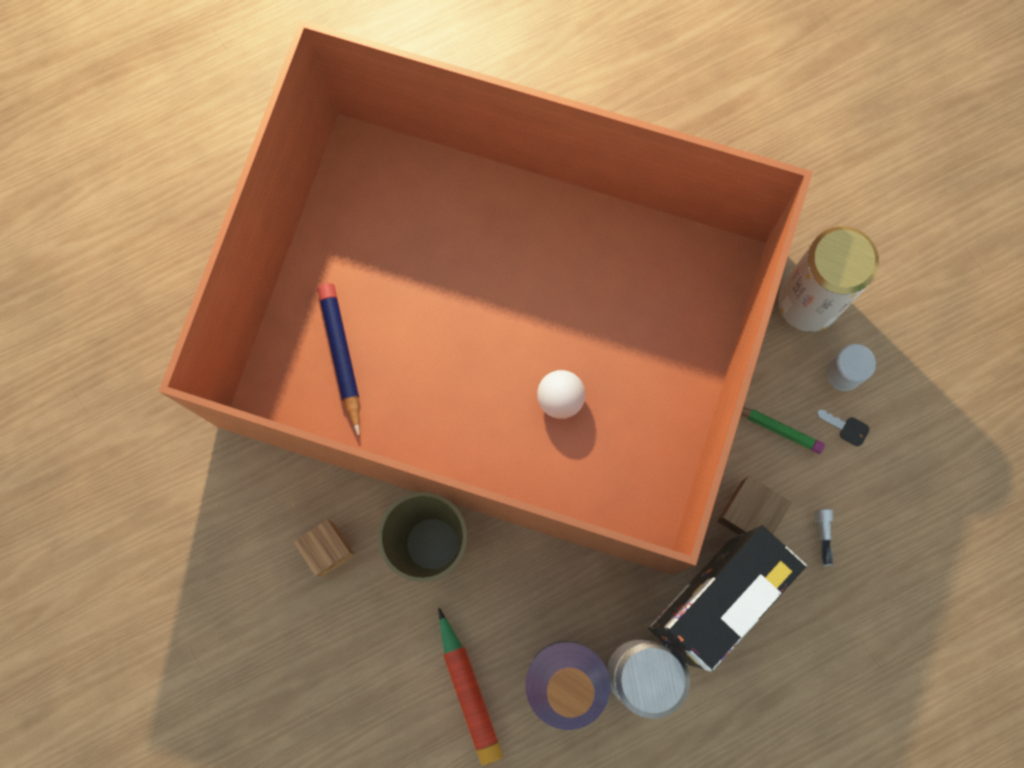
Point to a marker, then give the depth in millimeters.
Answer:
(339, 350), 1073 millimeters

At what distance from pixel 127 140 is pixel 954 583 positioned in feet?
2.63

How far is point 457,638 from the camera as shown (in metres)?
1.03

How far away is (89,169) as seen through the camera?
1.13 m

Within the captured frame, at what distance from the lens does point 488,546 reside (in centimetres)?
105.7

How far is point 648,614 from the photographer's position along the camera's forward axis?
1044mm

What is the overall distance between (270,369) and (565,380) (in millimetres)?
253

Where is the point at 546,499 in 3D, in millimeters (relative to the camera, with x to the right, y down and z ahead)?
(29, 96, 1061)

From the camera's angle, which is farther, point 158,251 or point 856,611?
point 158,251

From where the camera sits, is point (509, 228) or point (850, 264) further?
point (509, 228)

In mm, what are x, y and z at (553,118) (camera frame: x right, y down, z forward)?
(32, -204, 980)

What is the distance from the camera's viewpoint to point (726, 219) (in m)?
1.07

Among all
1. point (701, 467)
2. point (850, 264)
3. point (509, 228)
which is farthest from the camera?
point (509, 228)

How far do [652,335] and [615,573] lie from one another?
20.3 centimetres

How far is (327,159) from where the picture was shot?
1120mm

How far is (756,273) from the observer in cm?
108.9

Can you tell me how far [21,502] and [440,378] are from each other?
367 mm

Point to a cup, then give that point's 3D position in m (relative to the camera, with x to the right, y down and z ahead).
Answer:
(422, 536), at (-0.074, 0.126, 1.056)

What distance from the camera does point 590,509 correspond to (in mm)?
1058
